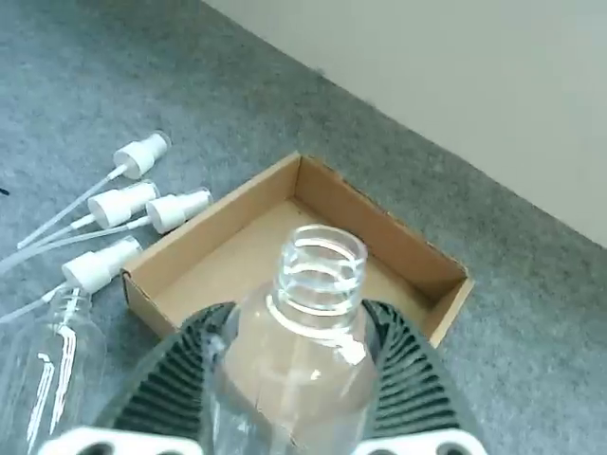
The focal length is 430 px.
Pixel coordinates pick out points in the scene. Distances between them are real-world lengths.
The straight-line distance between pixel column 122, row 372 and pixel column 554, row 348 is 0.29m.
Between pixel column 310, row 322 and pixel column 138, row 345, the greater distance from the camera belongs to pixel column 138, row 345.
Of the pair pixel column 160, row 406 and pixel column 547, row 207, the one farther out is pixel column 547, row 207.
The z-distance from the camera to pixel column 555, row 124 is 0.36m.
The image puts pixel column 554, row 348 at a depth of 0.31m.
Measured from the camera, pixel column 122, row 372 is 0.23m away.
